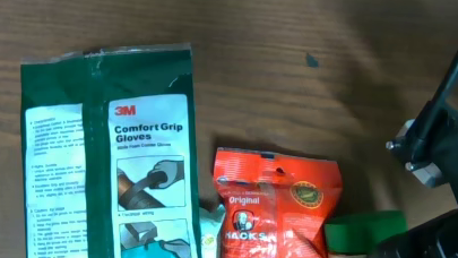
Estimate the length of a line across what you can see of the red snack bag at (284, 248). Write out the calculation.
True size ~ 8.5 cm
Opposite edges: (223, 249), (325, 248)
Apparent size = sqrt((325 - 223)**2 + (249 - 248)**2) = 102 px
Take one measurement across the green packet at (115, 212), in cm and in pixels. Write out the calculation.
True size ~ 13.2 cm
Opposite edges: (26, 219), (198, 207)
Apparent size = sqrt((198 - 26)**2 + (219 - 207)**2) = 172 px
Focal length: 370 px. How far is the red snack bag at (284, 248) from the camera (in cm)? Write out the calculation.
Depth = focal length * true size / apparent size = 370 * 8.5 / 102 = 30.8 cm
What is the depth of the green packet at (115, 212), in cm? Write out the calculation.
Depth = focal length * true size / apparent size = 370 * 13.2 / 172 = 28.4 cm
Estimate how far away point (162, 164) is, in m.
0.27
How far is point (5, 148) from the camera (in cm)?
29.0
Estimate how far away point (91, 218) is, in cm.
26.9
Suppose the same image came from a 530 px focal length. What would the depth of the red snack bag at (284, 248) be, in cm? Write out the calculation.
Depth = focal length * true size / apparent size = 530 * 8.5 / 102 = 44.2 cm
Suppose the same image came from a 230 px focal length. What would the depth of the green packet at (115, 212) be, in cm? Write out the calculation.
Depth = focal length * true size / apparent size = 230 * 13.2 / 172 = 17.7 cm
